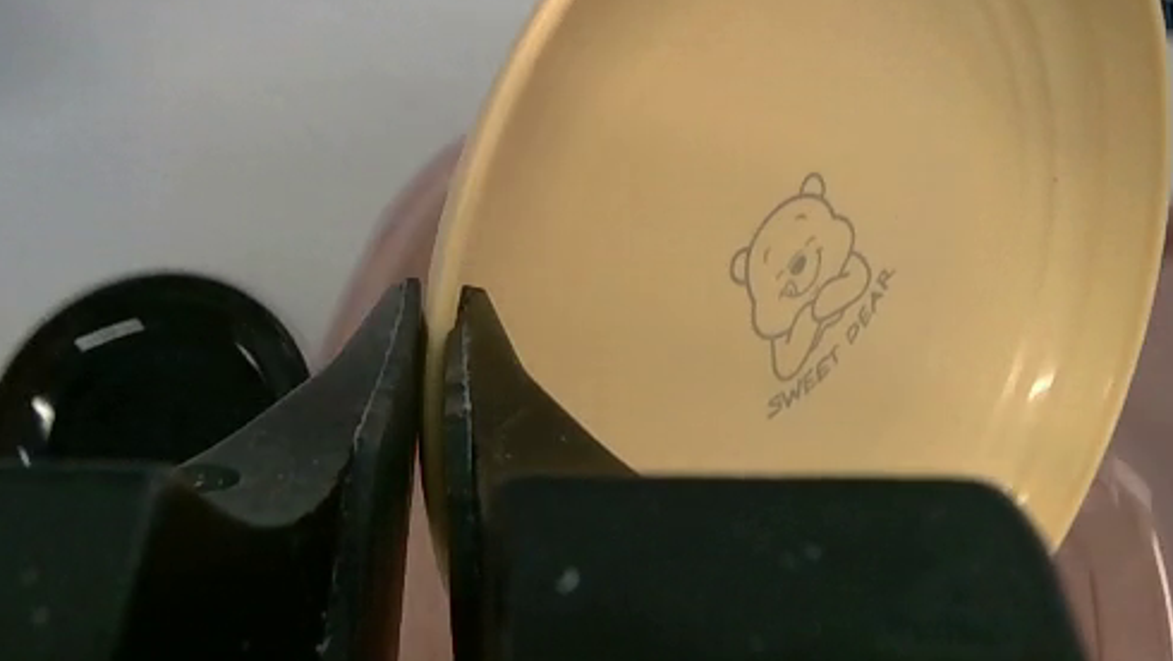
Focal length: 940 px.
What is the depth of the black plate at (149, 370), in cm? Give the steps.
Physical size ≈ 13.5 cm
Edges: (10, 367), (305, 367)
Size in the image = 305 - 10 = 295 px
Distance from the camera = focal length × physical size / size in the image = 940 × 13.5 / 295 = 43.0 cm
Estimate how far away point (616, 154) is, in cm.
18.3
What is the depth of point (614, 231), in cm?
18.7
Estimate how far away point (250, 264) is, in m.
0.47
